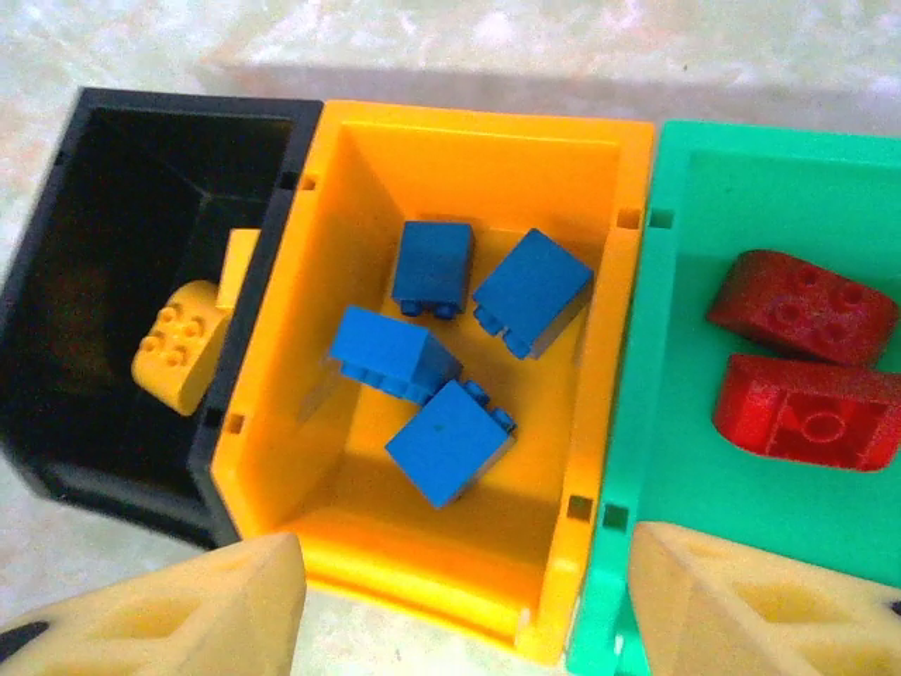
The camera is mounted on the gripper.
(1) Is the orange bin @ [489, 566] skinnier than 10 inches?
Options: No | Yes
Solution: Yes
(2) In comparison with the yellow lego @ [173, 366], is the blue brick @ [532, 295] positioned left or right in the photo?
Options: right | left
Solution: right
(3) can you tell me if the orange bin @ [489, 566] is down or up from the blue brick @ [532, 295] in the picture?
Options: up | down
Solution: down
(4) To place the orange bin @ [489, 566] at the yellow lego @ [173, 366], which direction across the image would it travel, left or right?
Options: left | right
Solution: left
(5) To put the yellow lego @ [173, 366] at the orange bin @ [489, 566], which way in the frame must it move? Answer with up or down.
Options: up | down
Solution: down
